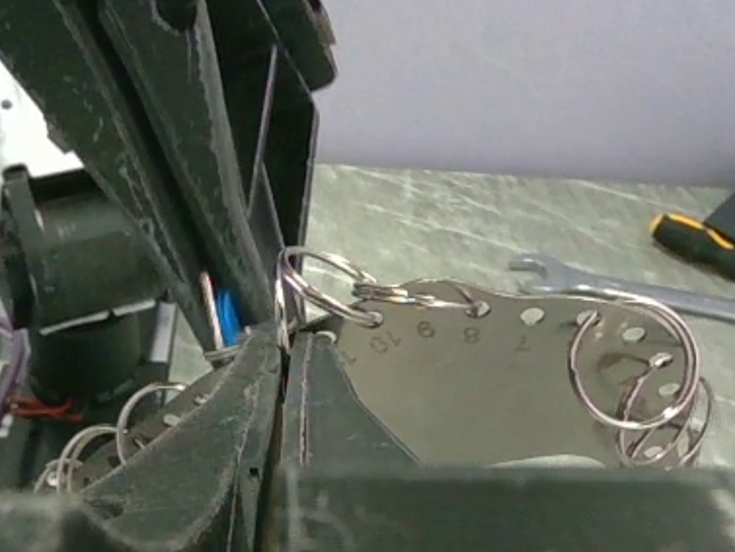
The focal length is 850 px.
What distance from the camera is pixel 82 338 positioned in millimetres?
448

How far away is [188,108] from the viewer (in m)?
0.16

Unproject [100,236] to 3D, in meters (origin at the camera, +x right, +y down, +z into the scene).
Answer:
(-0.130, -0.019, 0.404)

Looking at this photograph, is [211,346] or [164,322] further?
[164,322]

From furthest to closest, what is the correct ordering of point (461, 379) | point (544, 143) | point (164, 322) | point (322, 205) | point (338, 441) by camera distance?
point (544, 143) → point (322, 205) → point (164, 322) → point (461, 379) → point (338, 441)

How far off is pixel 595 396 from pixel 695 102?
2.220ft

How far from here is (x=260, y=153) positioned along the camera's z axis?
18.5 cm

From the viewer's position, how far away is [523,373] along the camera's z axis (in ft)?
0.50

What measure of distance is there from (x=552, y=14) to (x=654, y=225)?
190 mm

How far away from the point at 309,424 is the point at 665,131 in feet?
2.44

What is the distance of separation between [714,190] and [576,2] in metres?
0.23

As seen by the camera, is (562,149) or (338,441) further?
(562,149)

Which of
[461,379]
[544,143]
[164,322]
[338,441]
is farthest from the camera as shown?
[544,143]

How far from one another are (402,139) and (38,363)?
1.294ft

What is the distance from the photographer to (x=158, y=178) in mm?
165

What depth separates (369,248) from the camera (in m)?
0.65

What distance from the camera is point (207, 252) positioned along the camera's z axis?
168mm

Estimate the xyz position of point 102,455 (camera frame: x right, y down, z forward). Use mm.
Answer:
(-145, 98, 459)

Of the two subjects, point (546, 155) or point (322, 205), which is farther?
point (546, 155)

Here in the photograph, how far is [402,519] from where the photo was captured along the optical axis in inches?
1.31

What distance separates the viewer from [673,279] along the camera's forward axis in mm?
666

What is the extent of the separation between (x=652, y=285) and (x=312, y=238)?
26.0cm

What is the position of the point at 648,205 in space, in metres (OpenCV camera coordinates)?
(0.243, -0.062, 0.745)
